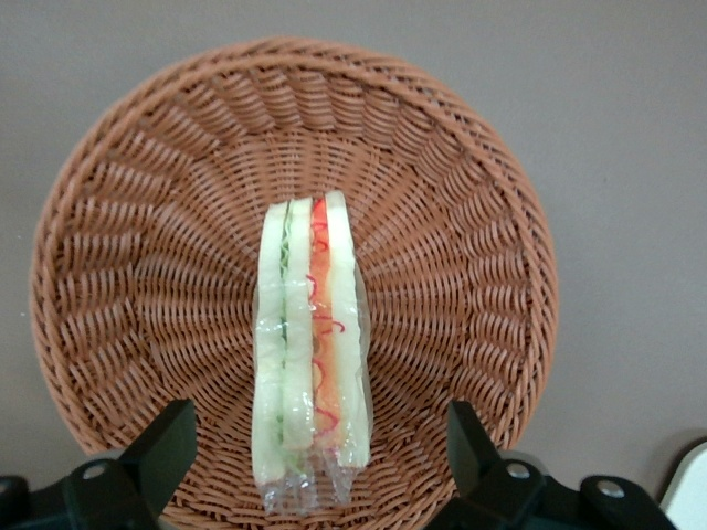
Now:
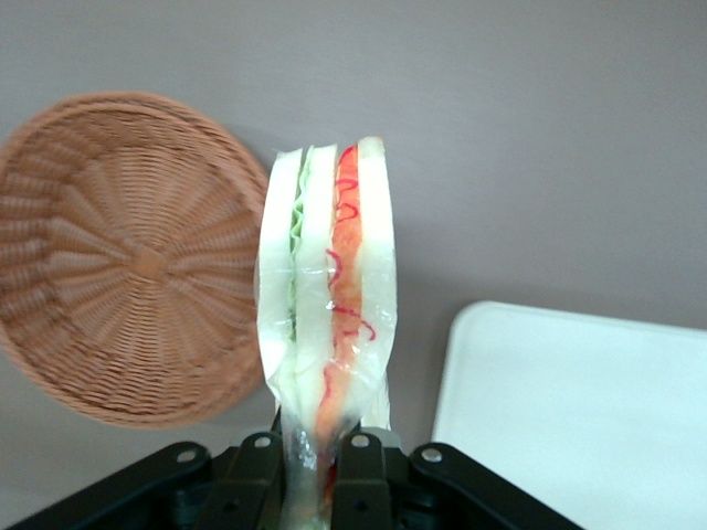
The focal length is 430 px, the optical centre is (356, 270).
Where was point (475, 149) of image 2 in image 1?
out of view
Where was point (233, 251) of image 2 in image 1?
[425, 309]
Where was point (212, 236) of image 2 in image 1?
[401, 283]
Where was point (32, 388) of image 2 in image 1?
[59, 439]
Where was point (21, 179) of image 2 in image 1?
[150, 142]
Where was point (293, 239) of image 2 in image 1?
moved
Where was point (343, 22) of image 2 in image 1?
[646, 34]
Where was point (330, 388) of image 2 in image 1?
moved
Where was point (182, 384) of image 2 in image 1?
hidden
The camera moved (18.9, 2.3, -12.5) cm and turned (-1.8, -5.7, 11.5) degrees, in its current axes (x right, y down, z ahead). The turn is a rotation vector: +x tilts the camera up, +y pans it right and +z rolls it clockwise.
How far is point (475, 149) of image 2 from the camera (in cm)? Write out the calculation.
Match in image 1: out of view, so can't triangulate
Depth ≈ 38.6 cm
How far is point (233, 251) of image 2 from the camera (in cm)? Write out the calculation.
Match in image 1: (425, 309)
Lens distortion: small
Without the rotation = (425, 309) rotated by (1.8, 5.7, -11.5) degrees = (475, 277)
Shift in x = 475 - 233 = 242 px
Pixels from centre = 475 - 356 = 119 px
Depth = (focal length * move right - pixels from centre * move ahead) / shift = (430 * 18.9 - 119 * (-12.5)) / 242 = (8127 - (-1487.5)) / 242 = 9614.5 / 242 = 39.7 cm
